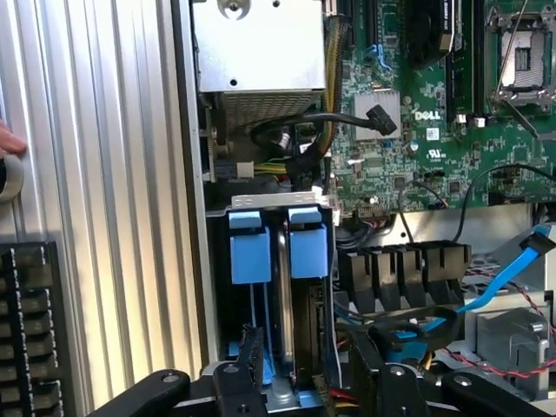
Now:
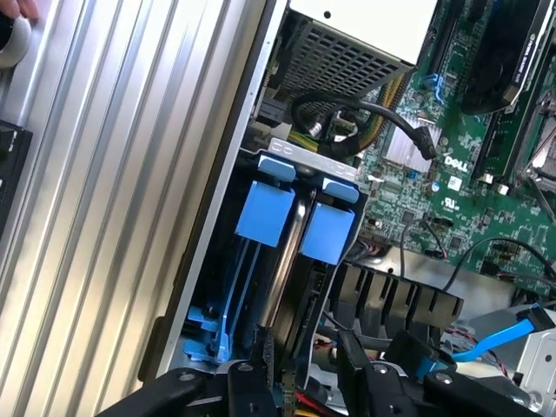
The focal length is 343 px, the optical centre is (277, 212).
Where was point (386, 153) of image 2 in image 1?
[355, 134]
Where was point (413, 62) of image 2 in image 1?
[323, 85]
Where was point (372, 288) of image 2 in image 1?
[380, 268]
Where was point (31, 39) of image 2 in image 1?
[23, 166]
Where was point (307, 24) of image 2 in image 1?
[222, 95]
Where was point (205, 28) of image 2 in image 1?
[155, 91]
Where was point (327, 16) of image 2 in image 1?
[234, 83]
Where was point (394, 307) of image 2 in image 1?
[408, 276]
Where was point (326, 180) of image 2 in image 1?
[290, 211]
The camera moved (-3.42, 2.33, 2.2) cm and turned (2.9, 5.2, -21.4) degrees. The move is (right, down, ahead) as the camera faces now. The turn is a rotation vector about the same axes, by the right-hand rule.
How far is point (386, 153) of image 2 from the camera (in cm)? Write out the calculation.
Same point in image 1: (355, 134)
Lens distortion: small
Corrected for the turn = (355, 134) rotated by (-2.9, -5.2, 21.4) degrees = (342, 180)
Shift in x = 342 - 386 = -44 px
Pixels from centre = 342 - 277 = 65 px
Depth = (focal length × move right - pixels from centre × move ahead) / shift = (343 × (-3.42) - 65 × 2.2) / (-44) = (-1173.06 - 143) / (-44) = -1316.06 / (-44) = 29.9 cm
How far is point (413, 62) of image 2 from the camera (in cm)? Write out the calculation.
Same point in image 1: (323, 85)
Lens distortion: small
Corrected for the turn = (323, 85) rotated by (-2.9, -5.2, 21.4) degrees = (330, 125)
Shift in x = 330 - 413 = -83 px
Pixels from centre = 330 - 277 = 53 px
Depth = (focal length × move right - pixels from centre × move ahead) / shift = (343 × (-3.42) - 53 × 2.2) / (-83) = (-1173.06 - 116.6) / (-83) = -1289.66 / (-83) = 15.5 cm
